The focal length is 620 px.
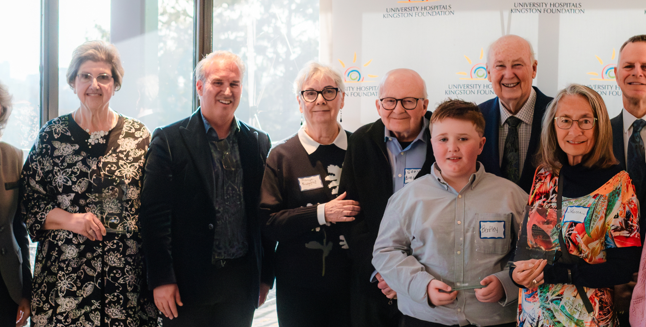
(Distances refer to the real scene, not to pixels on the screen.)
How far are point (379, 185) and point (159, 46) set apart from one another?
1.86 metres

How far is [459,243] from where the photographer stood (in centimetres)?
222

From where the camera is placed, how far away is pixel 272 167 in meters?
2.70

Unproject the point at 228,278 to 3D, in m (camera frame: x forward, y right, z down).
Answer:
(2.68, -0.41, 0.50)

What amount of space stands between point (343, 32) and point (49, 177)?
1792mm

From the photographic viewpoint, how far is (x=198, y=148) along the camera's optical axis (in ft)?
8.77

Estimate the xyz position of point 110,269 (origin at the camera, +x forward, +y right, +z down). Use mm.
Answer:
(2572, -890, 442)

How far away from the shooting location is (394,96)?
2545 mm

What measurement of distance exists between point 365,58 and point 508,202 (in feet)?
5.16

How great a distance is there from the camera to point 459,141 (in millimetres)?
2216

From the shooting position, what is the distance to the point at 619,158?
9.20 feet

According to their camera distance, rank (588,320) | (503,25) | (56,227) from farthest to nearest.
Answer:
(503,25), (56,227), (588,320)

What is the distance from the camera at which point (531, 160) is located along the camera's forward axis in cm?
244

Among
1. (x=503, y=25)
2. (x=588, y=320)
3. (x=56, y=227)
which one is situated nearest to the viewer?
(x=588, y=320)

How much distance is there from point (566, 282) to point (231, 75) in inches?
63.1

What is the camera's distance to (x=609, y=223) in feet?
6.81

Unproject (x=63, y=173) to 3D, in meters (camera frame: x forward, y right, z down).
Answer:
(2.59, -1.09, 0.04)

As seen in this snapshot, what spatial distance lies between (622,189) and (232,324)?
5.41ft

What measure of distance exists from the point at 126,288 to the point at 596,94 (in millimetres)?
1988

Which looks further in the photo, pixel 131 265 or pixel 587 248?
pixel 131 265

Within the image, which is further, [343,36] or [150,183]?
[343,36]

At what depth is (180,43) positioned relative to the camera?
3.73 meters

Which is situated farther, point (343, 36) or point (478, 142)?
point (343, 36)
